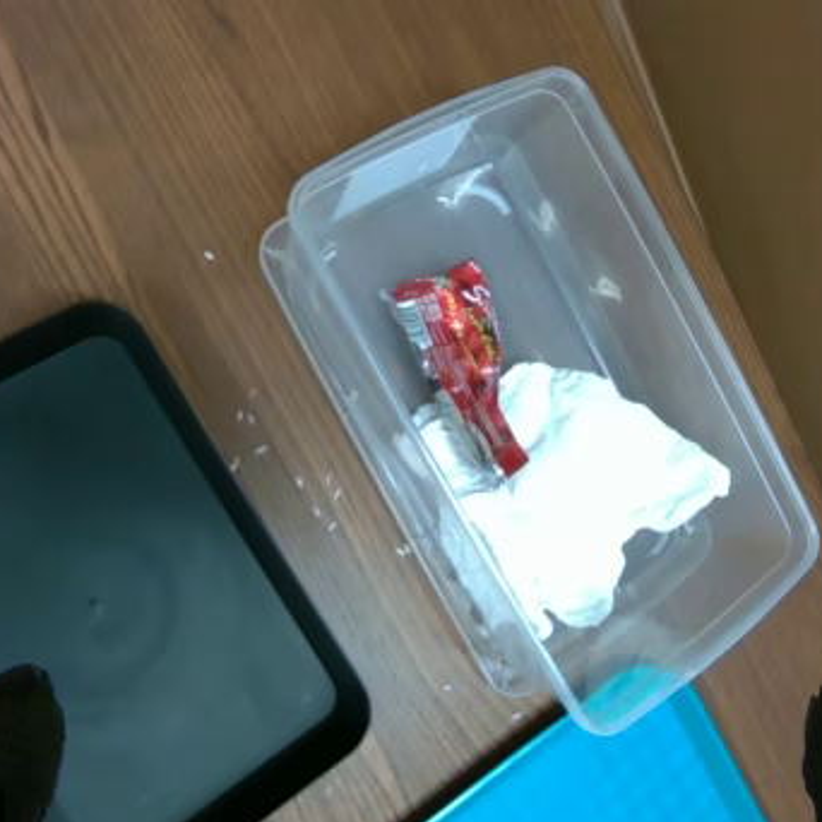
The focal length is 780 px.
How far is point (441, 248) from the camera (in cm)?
49.4
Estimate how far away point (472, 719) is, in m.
0.48
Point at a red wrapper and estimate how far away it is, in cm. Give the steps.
Location: (443, 304)
Edges: (433, 278), (511, 474)
Apparent size = √((511 - 433)² + (474 - 278)²) = 211 px
Physical size ≈ 12.7 cm
Depth = focal length · physical size / apparent size = 780 · 12.7 / 211 = 46.9 cm
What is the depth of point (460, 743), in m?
0.47
